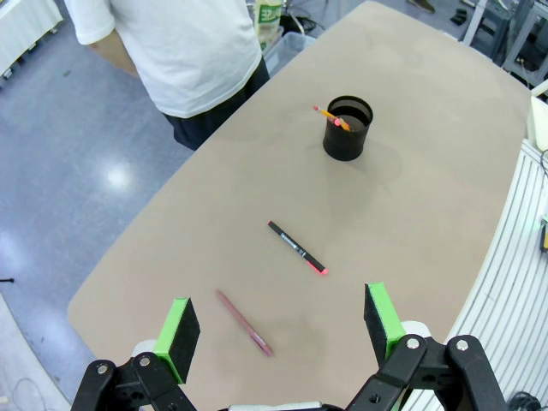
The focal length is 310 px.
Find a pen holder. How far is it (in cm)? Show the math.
Location: (343, 145)
Edge pixels: (338, 160), (354, 96)
Apparent size = sqrt((354 - 338)**2 + (160 - 96)**2) = 66 px
True size ~ 12.5 cm
Distance = focal length * true size / apparent size = 310 * 12.5 / 66 = 58.7 cm
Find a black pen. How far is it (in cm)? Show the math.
Location: (303, 253)
Edge pixels: (268, 223), (326, 274)
Apparent size = sqrt((326 - 268)**2 + (274 - 223)**2) = 77 px
True size ~ 13.6 cm
Distance = focal length * true size / apparent size = 310 * 13.6 / 77 = 54.8 cm
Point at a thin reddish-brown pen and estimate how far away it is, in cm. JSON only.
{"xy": [236, 314], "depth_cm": 49.6}
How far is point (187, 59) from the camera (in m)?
0.67
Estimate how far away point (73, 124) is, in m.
1.93
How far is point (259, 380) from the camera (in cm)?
45.7
